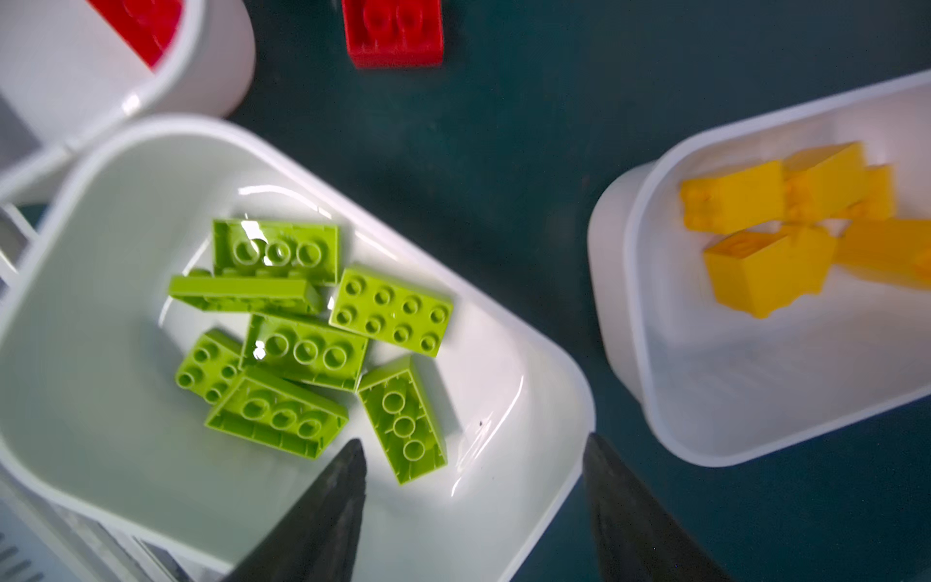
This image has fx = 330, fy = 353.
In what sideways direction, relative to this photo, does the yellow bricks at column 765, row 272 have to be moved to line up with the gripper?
Left.
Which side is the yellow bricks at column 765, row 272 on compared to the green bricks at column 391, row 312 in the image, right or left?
Right.
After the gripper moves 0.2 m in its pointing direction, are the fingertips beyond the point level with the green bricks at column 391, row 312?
Yes.
